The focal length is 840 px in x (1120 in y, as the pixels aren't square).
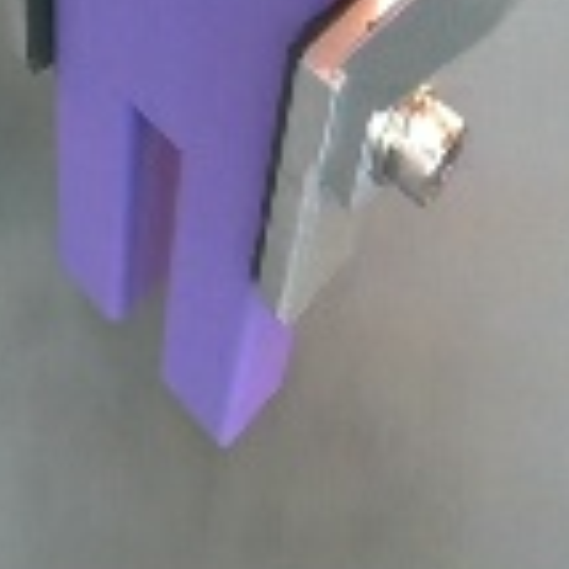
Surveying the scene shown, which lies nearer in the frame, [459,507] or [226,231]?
[226,231]

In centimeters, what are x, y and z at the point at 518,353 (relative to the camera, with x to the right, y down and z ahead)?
(7.0, 1.6, 27.3)

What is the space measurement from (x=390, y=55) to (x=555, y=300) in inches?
6.76

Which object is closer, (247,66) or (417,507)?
(247,66)

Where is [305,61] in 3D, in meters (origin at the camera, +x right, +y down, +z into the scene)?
(0.003, -0.025, 0.126)

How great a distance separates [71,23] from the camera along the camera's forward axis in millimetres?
151

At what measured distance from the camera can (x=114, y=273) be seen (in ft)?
0.582

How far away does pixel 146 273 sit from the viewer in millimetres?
179

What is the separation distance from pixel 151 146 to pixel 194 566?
0.401ft

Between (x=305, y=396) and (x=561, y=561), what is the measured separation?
92 millimetres

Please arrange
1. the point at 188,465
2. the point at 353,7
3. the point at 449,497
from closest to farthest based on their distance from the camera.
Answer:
1. the point at 353,7
2. the point at 188,465
3. the point at 449,497

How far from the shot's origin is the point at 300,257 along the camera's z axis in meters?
0.145

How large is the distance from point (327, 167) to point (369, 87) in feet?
0.041

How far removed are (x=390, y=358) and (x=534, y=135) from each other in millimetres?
66

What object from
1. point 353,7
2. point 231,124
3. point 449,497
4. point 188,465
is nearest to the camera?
point 353,7

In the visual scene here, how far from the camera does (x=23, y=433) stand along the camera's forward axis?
0.237m

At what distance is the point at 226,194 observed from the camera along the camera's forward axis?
0.500 ft

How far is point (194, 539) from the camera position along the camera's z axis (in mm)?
253

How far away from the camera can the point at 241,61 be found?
0.141 m

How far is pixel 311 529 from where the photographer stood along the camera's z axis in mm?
261

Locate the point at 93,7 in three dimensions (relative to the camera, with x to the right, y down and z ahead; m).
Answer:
(-0.034, -0.038, 0.148)

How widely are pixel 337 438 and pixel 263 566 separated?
0.037m

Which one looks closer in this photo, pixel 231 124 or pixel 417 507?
pixel 231 124
